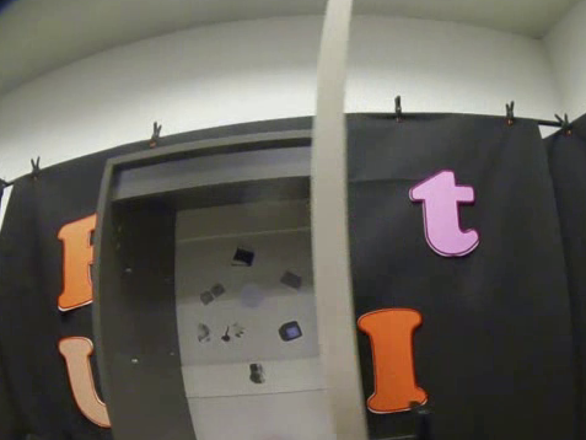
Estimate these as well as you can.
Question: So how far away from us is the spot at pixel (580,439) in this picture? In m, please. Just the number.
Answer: 0.708

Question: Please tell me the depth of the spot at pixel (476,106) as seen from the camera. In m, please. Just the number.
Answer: 1.256

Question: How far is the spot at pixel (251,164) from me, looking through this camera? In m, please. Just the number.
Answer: 0.614

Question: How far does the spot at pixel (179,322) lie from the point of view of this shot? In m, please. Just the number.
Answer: 0.824

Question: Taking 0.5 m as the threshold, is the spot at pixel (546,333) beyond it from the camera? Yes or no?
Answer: Yes

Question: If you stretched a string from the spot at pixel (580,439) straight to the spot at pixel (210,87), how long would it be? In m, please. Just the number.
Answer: 1.699

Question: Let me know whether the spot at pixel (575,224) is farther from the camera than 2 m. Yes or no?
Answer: No

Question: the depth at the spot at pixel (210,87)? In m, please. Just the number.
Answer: 1.316

